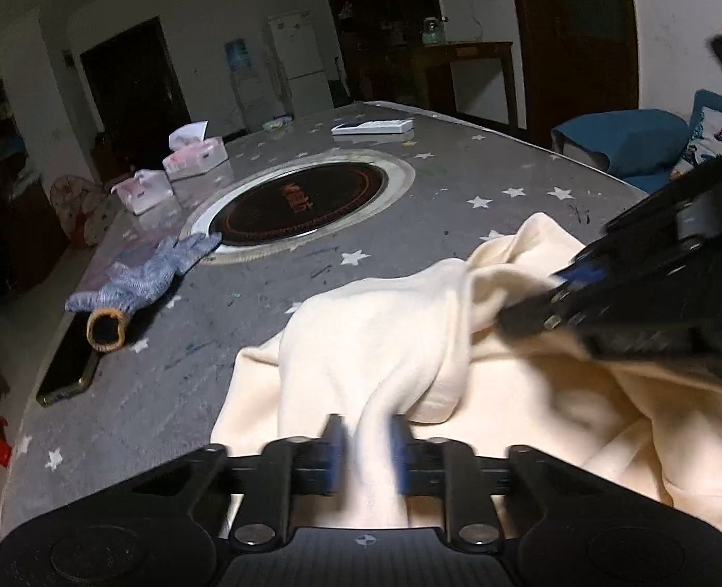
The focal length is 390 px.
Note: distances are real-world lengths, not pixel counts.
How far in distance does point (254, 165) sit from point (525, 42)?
2.13 metres

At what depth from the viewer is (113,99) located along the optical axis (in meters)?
3.40

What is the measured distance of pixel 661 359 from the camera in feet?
0.31

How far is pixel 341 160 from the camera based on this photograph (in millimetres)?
566

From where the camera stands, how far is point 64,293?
220.1 centimetres

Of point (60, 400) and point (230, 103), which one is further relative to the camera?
point (230, 103)

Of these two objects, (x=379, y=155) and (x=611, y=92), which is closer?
(x=379, y=155)

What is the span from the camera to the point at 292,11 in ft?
11.36

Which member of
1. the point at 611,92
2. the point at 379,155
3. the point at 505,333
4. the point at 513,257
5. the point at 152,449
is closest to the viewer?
the point at 505,333

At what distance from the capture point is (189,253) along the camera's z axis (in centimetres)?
39.3

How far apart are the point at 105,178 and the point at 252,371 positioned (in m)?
4.26

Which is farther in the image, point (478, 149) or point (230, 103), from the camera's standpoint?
point (230, 103)

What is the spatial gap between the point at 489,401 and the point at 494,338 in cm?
3.3

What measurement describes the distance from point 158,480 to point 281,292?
0.24 metres

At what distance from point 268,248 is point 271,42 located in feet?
14.34

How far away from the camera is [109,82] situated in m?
3.27

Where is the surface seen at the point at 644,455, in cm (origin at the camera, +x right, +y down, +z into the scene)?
(12.6, 6.8, 12.5)

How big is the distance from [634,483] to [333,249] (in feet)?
0.95

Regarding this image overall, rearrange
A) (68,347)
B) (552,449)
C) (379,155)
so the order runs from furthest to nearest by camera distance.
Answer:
(379,155), (68,347), (552,449)

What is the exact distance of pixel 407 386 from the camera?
0.15 m

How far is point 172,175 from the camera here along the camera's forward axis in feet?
2.42

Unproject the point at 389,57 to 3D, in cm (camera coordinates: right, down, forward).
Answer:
(16.5, -145.0, 202.9)

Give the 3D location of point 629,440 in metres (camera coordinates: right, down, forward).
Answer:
(0.119, 0.062, 0.131)
